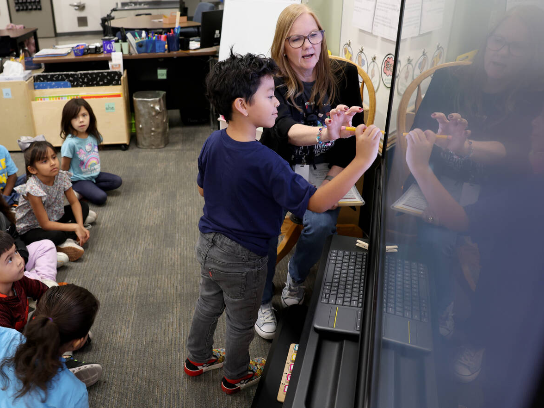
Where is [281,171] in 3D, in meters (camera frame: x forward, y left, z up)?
(1.23, -0.03, 0.09)

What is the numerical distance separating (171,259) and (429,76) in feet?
6.86

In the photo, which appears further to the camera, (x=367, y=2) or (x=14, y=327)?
(x=367, y=2)

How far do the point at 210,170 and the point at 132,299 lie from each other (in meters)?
1.16

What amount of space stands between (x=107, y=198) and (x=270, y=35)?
164 centimetres

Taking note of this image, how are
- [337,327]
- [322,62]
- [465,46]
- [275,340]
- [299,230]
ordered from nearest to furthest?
1. [465,46]
2. [337,327]
3. [275,340]
4. [322,62]
5. [299,230]

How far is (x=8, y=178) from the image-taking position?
2.84 m

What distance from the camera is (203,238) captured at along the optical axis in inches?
58.1

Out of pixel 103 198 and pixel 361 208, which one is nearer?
pixel 361 208

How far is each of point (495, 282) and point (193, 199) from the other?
3123mm

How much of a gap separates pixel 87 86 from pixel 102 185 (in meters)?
1.26

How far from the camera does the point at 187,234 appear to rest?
111 inches

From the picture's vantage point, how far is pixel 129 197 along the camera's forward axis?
131 inches

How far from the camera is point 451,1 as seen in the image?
23.7 inches

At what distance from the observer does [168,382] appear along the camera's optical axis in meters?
1.77

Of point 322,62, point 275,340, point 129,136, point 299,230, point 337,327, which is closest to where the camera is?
point 337,327

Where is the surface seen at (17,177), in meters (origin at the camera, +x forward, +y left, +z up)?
(3.03, 1.71, 0.18)

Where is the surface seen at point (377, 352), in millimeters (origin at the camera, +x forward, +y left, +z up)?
(739, -173, -243)

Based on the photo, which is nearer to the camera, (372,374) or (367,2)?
(372,374)

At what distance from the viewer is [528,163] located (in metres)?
0.23

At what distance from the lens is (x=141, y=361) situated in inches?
73.6

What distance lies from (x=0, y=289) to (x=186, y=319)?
0.78 meters

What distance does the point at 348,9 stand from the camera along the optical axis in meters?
2.90
